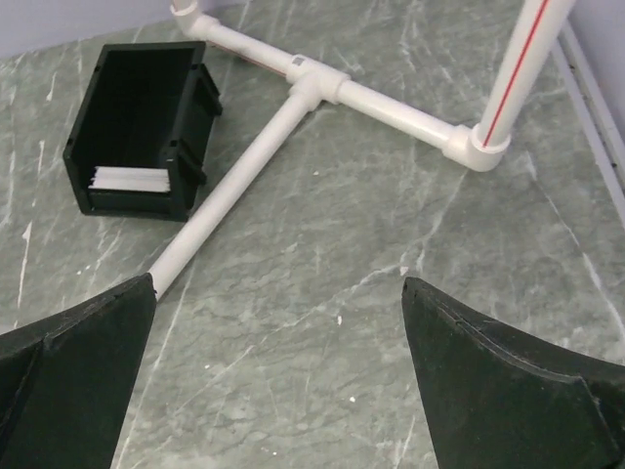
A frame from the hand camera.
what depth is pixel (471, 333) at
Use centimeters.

9.4cm, roughly.

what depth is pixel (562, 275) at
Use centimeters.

37.8cm, roughly.

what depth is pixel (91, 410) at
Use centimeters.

10.2cm, roughly.

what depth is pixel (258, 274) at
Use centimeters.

41.3cm, roughly.

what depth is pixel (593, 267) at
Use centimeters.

37.7cm, roughly.

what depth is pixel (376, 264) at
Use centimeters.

40.2cm, roughly.

